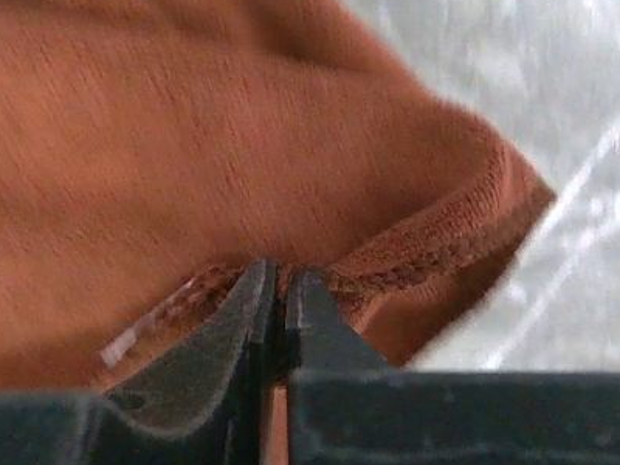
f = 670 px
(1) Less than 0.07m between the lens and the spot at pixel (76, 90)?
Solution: no
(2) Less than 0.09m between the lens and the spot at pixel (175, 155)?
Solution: no
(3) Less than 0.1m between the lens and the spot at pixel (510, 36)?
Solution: no
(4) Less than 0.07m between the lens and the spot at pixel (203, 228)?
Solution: no
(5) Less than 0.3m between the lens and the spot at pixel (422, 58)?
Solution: yes
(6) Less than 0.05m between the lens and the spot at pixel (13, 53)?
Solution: no
